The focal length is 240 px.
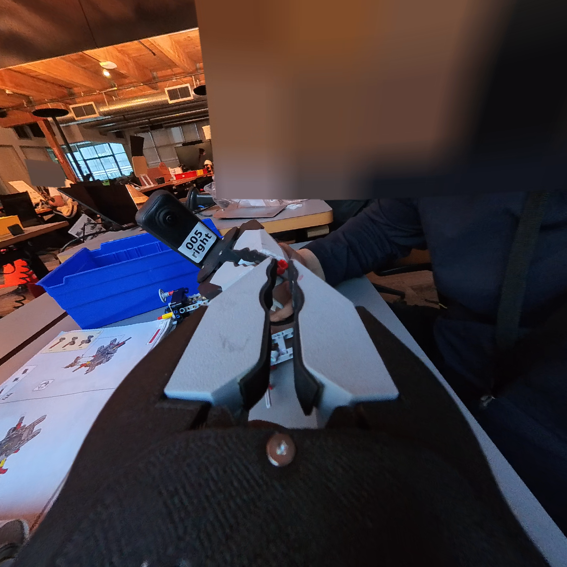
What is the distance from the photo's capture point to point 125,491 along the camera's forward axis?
44mm

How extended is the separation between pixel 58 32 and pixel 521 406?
5028 millimetres

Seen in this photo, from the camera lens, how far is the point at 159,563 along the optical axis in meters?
0.037

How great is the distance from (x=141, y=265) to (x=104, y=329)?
0.400ft

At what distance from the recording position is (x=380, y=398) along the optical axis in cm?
6.4

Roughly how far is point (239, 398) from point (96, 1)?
15.716 feet

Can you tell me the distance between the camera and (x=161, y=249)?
0.573 m

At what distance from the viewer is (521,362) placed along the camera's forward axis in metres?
0.184

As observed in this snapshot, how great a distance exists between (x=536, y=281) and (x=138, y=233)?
881 mm

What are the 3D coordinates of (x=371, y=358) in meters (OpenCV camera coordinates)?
(0.028, 0.023, 0.074)

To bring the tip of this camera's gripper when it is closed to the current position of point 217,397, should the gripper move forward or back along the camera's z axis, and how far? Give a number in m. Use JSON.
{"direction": "back", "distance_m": 0.088}

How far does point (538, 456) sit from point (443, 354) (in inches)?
4.32

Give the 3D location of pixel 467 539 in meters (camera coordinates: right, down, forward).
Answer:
(0.030, 0.042, 0.039)

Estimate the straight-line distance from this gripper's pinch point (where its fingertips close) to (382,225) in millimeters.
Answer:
301

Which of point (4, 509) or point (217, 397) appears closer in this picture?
point (217, 397)

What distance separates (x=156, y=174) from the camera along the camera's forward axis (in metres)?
3.612

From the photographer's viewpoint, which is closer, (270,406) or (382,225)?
(270,406)

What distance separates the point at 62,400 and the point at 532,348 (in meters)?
0.451

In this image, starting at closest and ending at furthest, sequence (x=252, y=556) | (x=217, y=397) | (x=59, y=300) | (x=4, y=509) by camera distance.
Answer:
(x=252, y=556)
(x=217, y=397)
(x=4, y=509)
(x=59, y=300)

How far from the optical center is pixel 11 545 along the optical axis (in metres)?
0.153

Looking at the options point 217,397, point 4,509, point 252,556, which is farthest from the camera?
point 4,509

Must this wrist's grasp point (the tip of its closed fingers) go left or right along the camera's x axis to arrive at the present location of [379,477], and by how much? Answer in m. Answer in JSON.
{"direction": "right", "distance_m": 0.019}

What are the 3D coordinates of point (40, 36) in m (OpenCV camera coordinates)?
(-2.934, -2.980, 2.870)

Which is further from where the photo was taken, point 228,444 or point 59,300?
point 59,300

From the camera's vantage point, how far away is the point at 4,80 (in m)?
4.241

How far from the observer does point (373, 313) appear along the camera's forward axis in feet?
1.075

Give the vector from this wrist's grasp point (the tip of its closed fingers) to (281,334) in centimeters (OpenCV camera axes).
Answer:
(-0.2, 7.5, 13.0)
